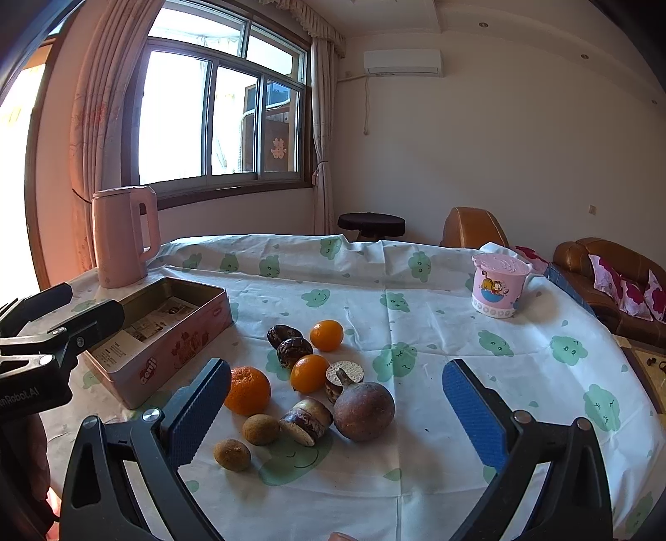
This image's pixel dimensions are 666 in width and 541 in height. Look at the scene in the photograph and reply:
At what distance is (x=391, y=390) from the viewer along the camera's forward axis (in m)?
0.228

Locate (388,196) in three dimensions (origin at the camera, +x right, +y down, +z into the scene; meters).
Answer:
(0.533, -0.909, 2.422)

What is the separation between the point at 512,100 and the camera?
1.506 m

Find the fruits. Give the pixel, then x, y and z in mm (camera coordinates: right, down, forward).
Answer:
(316, 375), at (-17, 80, 221)

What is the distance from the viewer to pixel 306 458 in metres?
0.162

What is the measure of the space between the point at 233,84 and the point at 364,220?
1.574m

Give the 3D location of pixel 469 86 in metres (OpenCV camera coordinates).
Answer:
(1.291, -1.940, 1.643)

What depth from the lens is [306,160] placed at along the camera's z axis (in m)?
2.245

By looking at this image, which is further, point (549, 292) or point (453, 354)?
point (549, 292)

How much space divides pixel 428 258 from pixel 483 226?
3.345 feet

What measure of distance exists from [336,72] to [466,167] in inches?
66.64

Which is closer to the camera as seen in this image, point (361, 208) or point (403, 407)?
point (403, 407)

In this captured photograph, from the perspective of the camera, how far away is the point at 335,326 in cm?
28.7

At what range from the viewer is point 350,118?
7.403 feet

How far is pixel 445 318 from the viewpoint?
1.167 ft

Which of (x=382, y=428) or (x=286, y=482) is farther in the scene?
(x=382, y=428)

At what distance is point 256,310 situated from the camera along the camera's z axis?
0.361 m

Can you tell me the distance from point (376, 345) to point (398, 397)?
0.271ft
